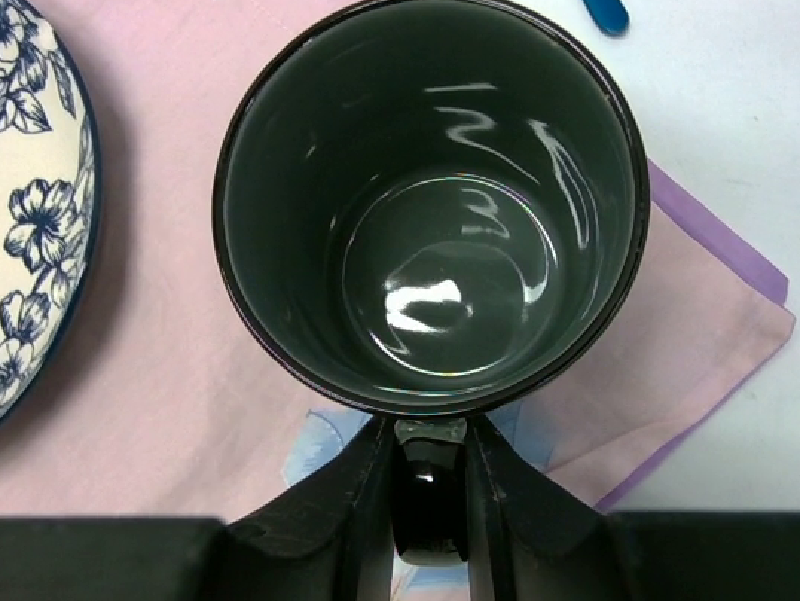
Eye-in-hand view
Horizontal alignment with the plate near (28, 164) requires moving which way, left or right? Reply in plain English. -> Confirmed: left.
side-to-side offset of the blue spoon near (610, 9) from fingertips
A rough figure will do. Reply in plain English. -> About 63 millimeters to the right.
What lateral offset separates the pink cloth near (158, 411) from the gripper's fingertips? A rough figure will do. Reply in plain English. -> From here, 96 millimeters to the left.
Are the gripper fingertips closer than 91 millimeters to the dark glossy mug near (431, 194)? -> Yes
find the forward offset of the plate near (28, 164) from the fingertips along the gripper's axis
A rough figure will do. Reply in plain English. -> 115 millimeters along the approach axis.
